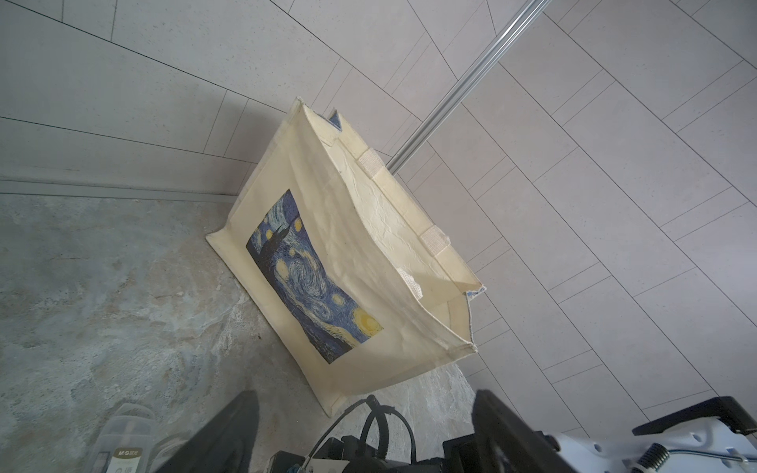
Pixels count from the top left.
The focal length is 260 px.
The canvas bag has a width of 30.1 cm.
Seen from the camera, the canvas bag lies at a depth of 31.0 cm.
